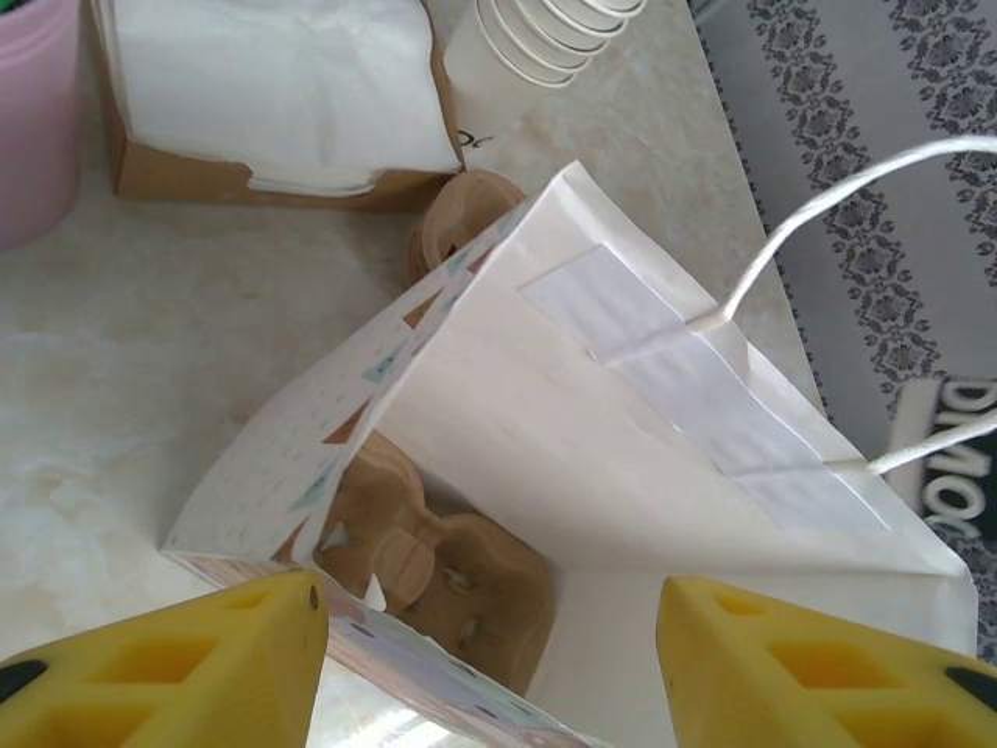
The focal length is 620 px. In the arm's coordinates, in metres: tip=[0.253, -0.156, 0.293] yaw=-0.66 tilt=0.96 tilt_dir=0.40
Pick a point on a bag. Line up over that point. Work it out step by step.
Bag: pixel (558, 377)
Going straight down, the gripper lands at: (179, 593)
Error right in the image: about 0.091 m
Error up in the image: about 0.081 m
Image right, in the arm's axes = (cos(yaw), sin(yaw)) = (cos(-0.66), sin(-0.66)) = (0.790, -0.613)
Image up, in the arm's axes = (-sin(yaw), cos(yaw)) = (0.613, 0.790)
Move = error right * image right + error up * image up = 0.091 * (0.790, -0.613) + 0.081 * (0.613, 0.790) = (0.122, 0.008) m
Target = tip + move = (0.253, -0.156) + (0.122, 0.008) = (0.375, -0.148) m
Distance to move = sqrt(0.122^2 + 0.008^2) = 0.122 m
Already lined up (within 0.02 m)? 0.122 >= 0.02, so no
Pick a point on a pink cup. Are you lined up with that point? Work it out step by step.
Pink cup: pixel (39, 31)
Going straight down, the gripper lands at: (179, 593)
Error right in the image: about -0.096 m
Error up in the image: about 0.180 m
Image right, in the arm's axes = (cos(yaw), sin(yaw)) = (cos(-0.66), sin(-0.66)) = (0.790, -0.613)
Image up, in the arm's axes = (-sin(yaw), cos(yaw)) = (0.613, 0.790)
Move = error right * image right + error up * image up = -0.096 * (0.790, -0.613) + 0.180 * (0.613, 0.790) = (0.034, 0.201) m
Target = tip + move = (0.253, -0.156) + (0.034, 0.201) = (0.287, 0.045) m
Distance to move = sqrt(0.034^2 + 0.201^2) = 0.204 m
Lined up (within 0.02 m)? 0.204 >= 0.02, so no
